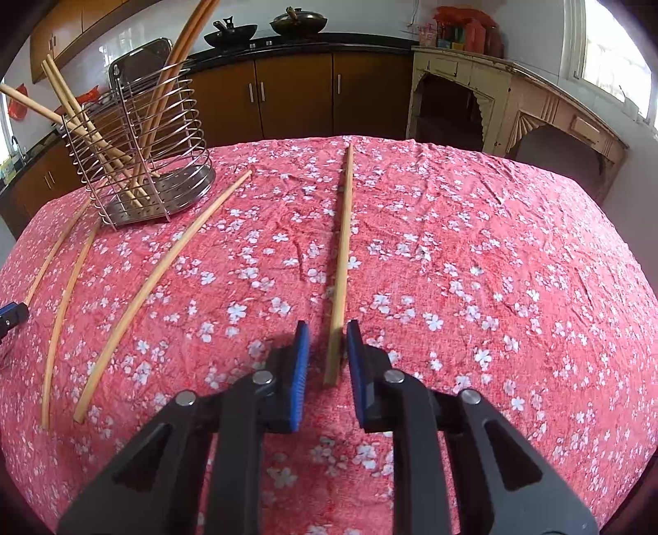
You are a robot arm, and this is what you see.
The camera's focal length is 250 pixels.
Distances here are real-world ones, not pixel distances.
The distance separating the spot at pixel (408, 202) and the spot at pixel (269, 240) is roughly 0.123 m.
The z-distance from the camera to the spot at pixel (144, 304) is 0.139 m.
In terms of distance to the camera, between the spot at pixel (308, 75) and the spot at pixel (301, 225) the larger belongs to the spot at pixel (308, 75).
The camera sees the spot at pixel (232, 258) at a depth of 0.165 m.
Between the spot at pixel (144, 304) and the spot at pixel (301, 225), the distance is 0.130 m.
The spot at pixel (308, 75) and the spot at pixel (545, 257) sit about 1.256 m from each other.
As far as I can tell, the spot at pixel (408, 202) is 0.208 m from the camera.
The picture puts the spot at pixel (545, 257) at a depth of 0.170 m.
